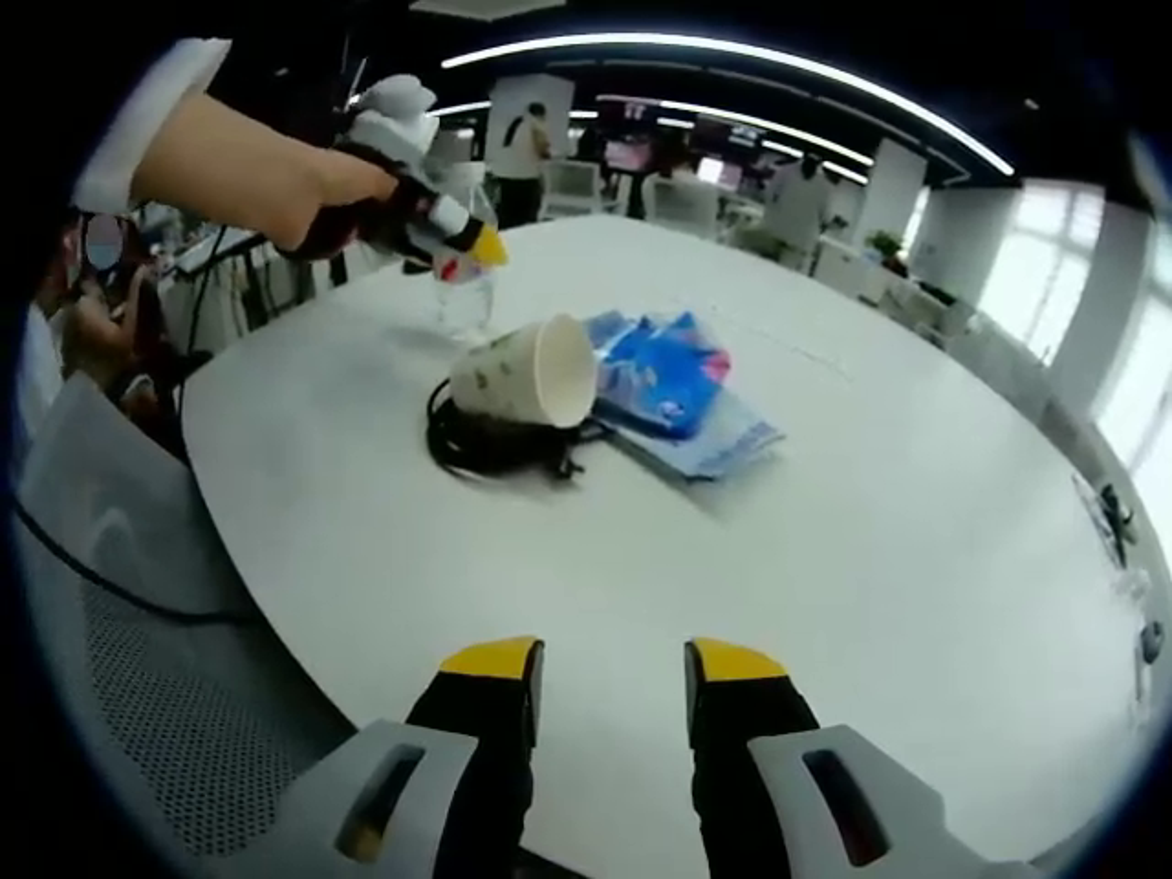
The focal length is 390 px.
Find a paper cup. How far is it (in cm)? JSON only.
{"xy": [535, 376], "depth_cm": 21.0}
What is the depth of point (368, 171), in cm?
15.7
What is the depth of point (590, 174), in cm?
218.5
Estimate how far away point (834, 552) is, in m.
0.233
